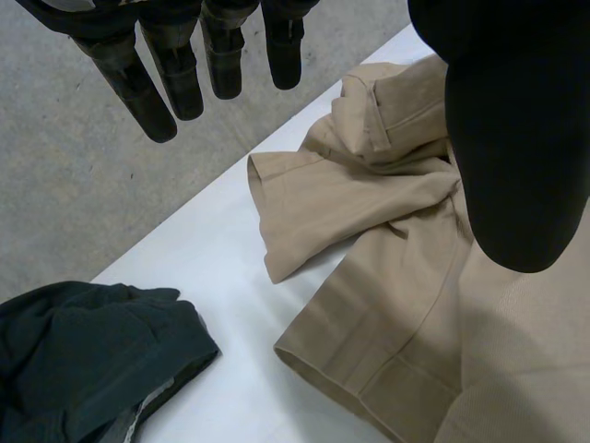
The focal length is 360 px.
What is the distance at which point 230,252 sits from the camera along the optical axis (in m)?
0.434

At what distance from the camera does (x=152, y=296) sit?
43.1 centimetres

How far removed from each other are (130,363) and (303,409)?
0.151 meters

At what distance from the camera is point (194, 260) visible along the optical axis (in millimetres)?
475

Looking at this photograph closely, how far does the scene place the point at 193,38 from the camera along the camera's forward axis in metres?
0.634

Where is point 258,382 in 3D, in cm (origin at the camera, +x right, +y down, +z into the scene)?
(-2.7, 11.5, 26.2)

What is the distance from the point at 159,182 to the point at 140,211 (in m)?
0.066

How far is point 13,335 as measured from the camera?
369 mm

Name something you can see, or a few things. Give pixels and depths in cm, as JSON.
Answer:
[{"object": "tan shirt", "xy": [406, 240], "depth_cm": 27.9}]

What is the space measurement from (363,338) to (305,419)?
0.060m

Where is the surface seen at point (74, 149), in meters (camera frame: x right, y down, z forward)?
(-0.371, -0.126, 0.600)

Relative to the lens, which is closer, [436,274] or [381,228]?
[436,274]

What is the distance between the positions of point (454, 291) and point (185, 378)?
22.2cm

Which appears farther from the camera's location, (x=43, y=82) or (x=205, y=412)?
(x=43, y=82)

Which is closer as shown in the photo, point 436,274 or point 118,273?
point 436,274

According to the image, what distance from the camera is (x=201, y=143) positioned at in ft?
2.265

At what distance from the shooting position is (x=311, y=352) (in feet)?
0.736

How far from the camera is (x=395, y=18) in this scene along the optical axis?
80.1cm
